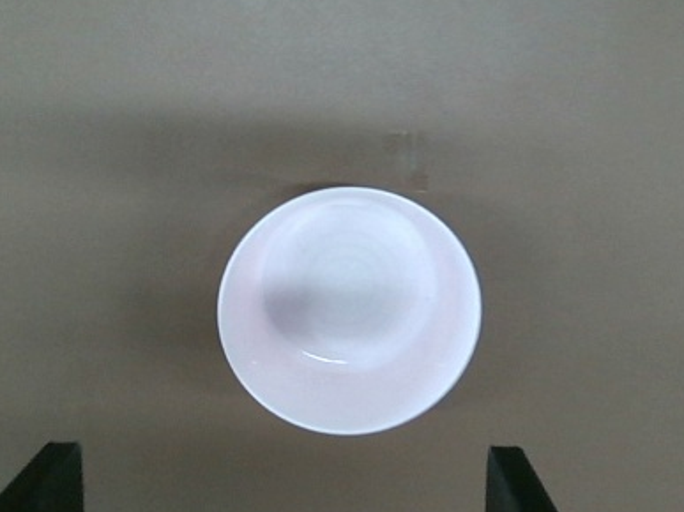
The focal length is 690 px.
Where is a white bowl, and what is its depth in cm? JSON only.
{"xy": [350, 299], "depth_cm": 35.5}
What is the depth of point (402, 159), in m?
0.344
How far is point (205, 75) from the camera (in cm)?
33.4
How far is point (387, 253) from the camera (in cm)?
35.0
